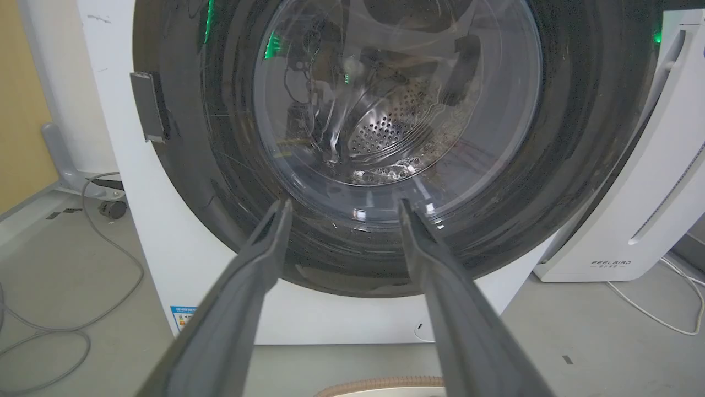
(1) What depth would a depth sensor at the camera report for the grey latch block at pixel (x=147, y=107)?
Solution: 233 millimeters
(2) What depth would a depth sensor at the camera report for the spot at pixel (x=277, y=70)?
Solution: 284 millimeters
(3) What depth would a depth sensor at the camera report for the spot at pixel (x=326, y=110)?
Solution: 334 millimeters
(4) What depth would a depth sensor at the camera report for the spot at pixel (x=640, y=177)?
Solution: 561 millimeters
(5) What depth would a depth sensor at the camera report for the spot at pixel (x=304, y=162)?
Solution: 349 millimeters
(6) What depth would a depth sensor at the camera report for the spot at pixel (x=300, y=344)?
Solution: 527 millimeters
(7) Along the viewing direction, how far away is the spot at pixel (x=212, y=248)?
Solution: 369 millimeters
